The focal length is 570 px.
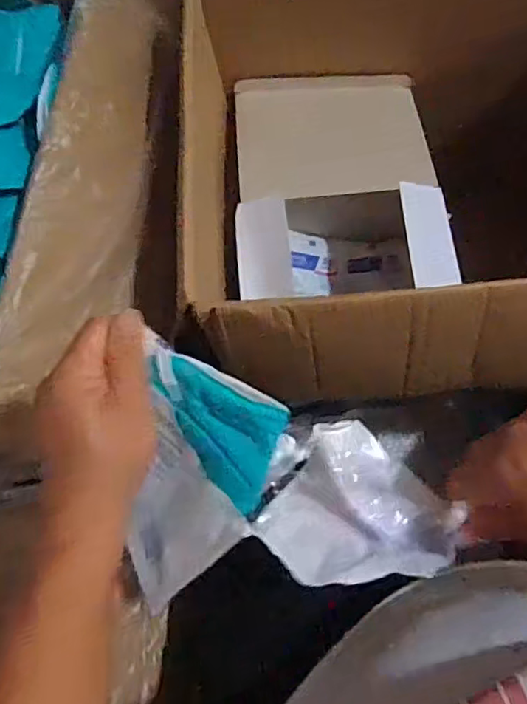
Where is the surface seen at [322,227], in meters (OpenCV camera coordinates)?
(0.091, -0.191, 0.829)

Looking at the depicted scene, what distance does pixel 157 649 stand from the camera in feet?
1.80

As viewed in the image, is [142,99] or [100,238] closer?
[100,238]

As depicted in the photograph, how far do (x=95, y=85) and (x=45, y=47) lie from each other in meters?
0.14

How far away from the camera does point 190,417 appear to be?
33.7 centimetres

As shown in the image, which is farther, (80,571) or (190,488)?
(190,488)

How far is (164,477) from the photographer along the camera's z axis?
36.8 cm

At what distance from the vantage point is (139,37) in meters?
0.66

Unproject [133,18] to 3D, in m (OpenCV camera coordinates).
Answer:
(-0.154, -0.401, 0.648)

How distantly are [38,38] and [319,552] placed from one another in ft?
2.23

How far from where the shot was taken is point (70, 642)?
0.30 m

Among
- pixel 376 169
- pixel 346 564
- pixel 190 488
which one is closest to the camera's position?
pixel 346 564

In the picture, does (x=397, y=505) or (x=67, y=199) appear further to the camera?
(x=67, y=199)

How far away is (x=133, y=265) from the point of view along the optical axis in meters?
0.63

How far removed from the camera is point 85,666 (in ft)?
0.99

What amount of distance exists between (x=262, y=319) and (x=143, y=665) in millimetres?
302

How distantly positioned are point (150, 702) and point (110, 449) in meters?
0.31

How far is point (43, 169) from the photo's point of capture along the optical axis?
0.55m

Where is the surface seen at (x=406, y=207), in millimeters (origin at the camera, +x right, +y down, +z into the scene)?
(179, -182, 668)

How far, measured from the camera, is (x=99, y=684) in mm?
305

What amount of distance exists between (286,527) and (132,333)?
13.9cm

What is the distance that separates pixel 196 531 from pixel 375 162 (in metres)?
0.60

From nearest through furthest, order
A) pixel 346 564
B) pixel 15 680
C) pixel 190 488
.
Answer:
pixel 15 680 < pixel 346 564 < pixel 190 488
